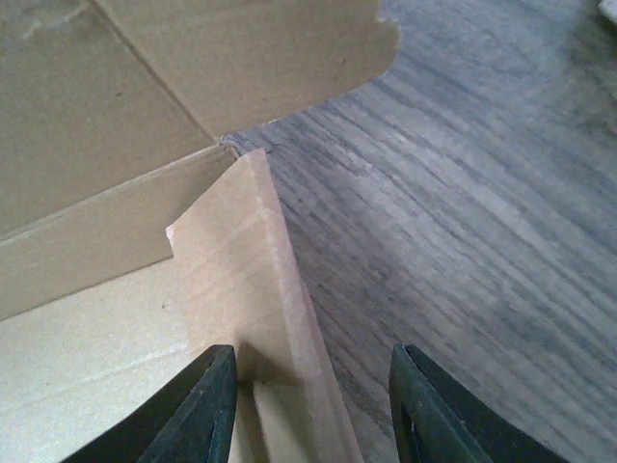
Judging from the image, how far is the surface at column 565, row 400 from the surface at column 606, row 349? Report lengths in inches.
About 0.8 inches
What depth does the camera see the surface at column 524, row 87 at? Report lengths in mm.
About 149 millimetres
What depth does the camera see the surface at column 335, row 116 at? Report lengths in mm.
About 159 millimetres
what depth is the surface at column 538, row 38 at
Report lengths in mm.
About 154 millimetres
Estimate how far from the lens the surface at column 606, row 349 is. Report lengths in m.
About 0.118 metres
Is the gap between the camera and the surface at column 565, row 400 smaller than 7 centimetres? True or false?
False
